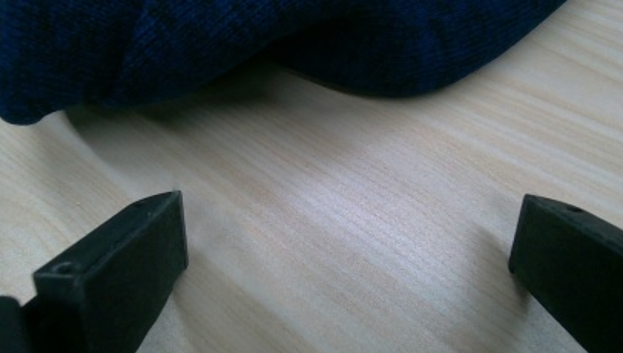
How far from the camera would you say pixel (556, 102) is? About 12.5 cm.
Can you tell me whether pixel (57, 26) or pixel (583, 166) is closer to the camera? Pixel (57, 26).
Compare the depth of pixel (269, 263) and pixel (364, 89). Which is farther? Pixel (364, 89).
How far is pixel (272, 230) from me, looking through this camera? About 10.4 cm.
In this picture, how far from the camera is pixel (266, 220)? About 10.5 cm.
